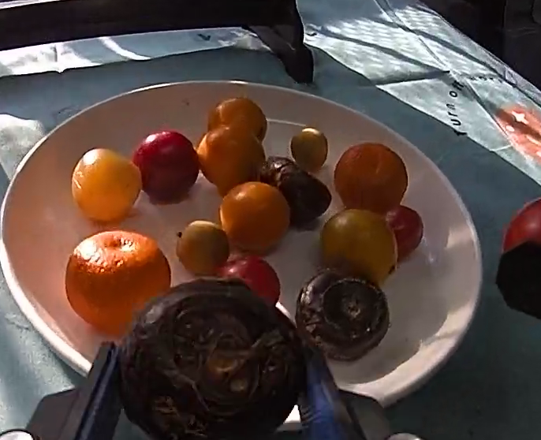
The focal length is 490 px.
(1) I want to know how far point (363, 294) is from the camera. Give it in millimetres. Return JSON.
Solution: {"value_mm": 218}
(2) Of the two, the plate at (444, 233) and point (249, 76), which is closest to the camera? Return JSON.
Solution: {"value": "plate at (444, 233)"}
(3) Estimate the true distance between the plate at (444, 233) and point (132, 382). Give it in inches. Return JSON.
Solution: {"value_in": 8.6}
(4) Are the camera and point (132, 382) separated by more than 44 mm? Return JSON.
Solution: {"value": true}
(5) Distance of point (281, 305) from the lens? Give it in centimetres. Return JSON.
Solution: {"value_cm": 23.7}
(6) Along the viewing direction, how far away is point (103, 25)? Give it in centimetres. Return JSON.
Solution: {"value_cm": 39.5}
